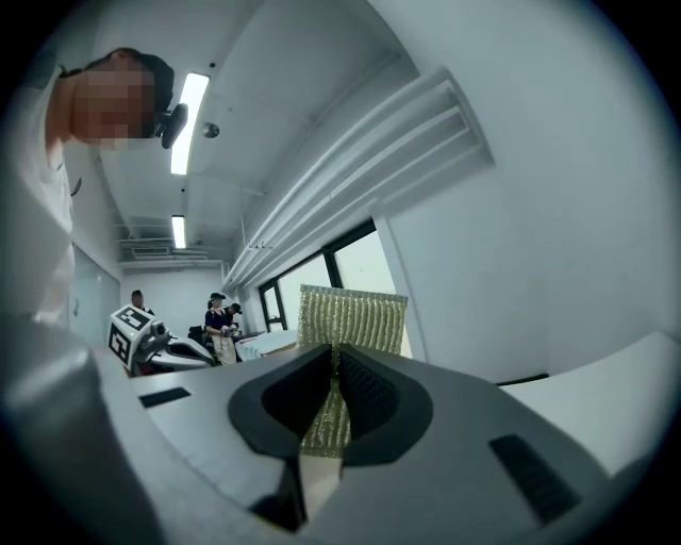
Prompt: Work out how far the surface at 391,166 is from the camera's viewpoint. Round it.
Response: Seen from the camera, the surface at 391,166 lies at a depth of 126 cm.

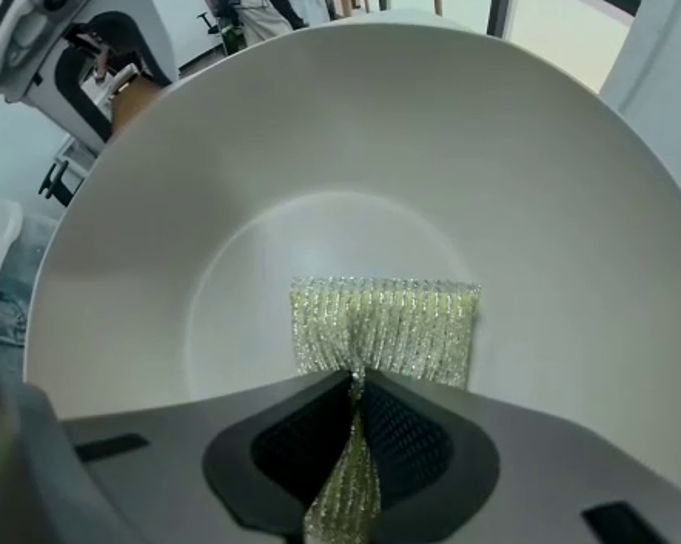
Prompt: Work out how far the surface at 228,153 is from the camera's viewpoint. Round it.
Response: Seen from the camera, the surface at 228,153 lies at a depth of 15 cm.

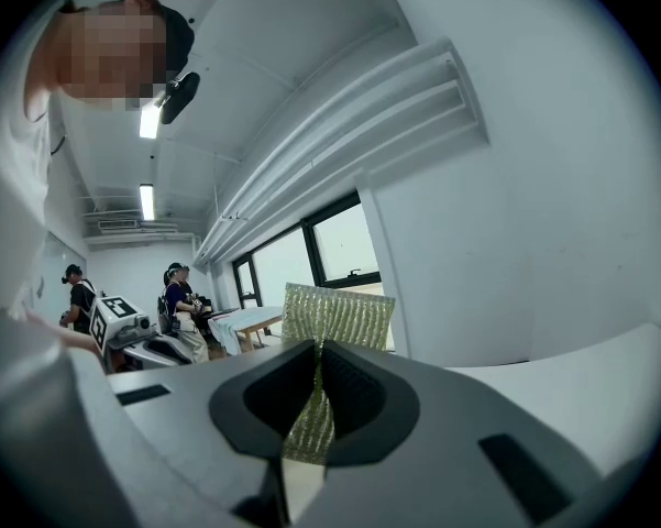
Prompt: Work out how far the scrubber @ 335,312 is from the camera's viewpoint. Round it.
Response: Seen from the camera, the scrubber @ 335,312 lies at a depth of 12 cm.

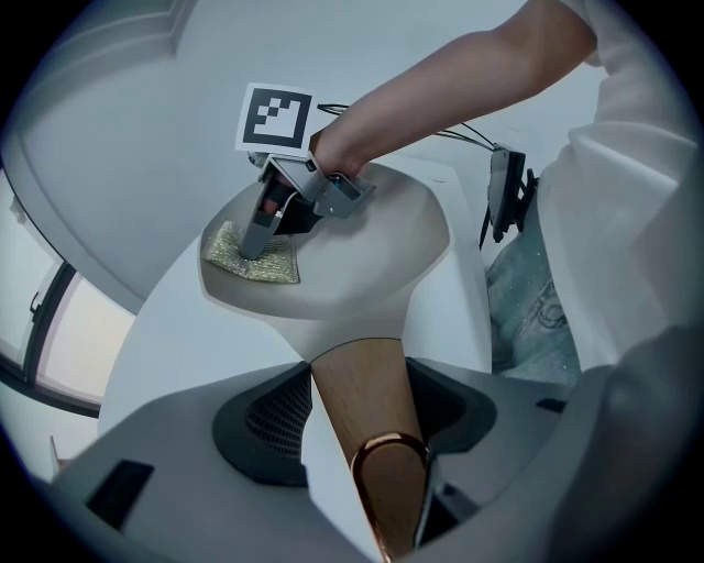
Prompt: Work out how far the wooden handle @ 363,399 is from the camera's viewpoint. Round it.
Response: Seen from the camera, the wooden handle @ 363,399 lies at a depth of 7 cm.

